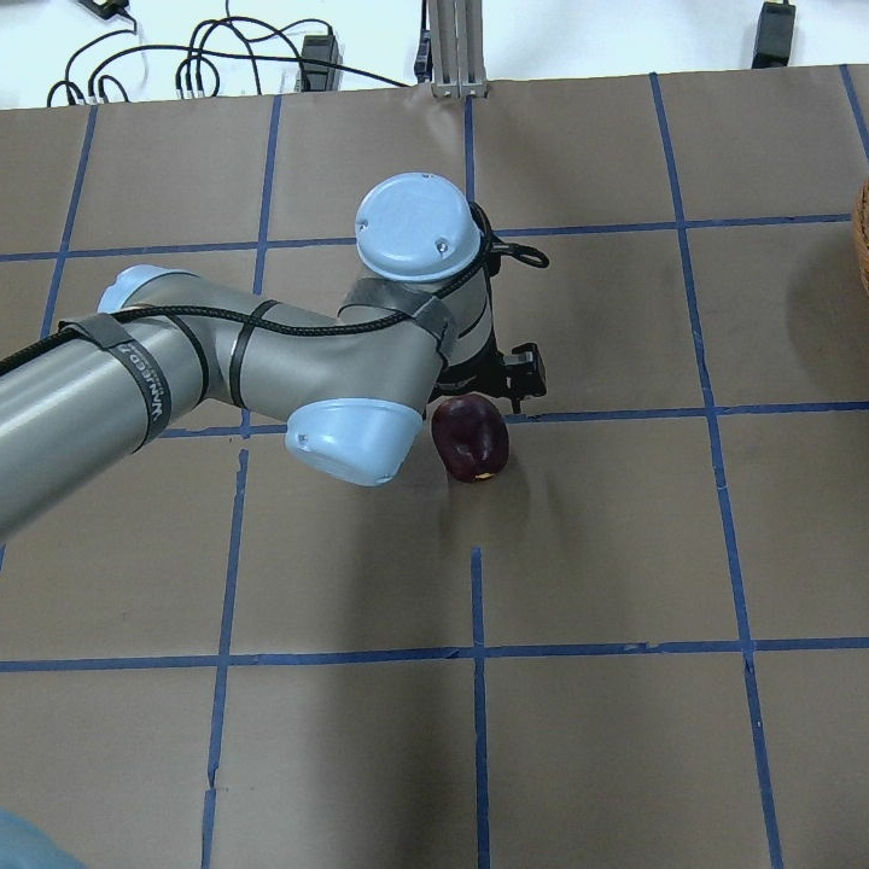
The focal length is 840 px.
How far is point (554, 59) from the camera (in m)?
1.198
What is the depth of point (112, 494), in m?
0.872
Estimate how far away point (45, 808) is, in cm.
74.8
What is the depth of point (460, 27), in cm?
97.1
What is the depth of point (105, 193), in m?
1.037
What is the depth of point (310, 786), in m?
0.747
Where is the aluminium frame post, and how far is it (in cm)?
(459, 71), 103.0 cm
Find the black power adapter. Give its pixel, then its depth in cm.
(773, 46), 115.1 cm
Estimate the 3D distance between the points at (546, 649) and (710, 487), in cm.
23.2
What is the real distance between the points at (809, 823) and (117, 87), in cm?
122.9
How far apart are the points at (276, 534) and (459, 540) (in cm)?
18.2
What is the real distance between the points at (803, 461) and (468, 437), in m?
0.339
